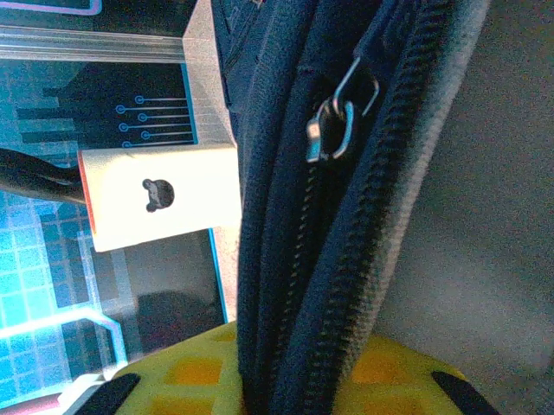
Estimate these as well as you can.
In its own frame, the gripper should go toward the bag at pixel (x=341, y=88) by 0.01 m to the right and 0.07 m up.
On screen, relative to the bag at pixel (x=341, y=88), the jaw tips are lower.
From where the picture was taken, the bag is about 0.06 m away.
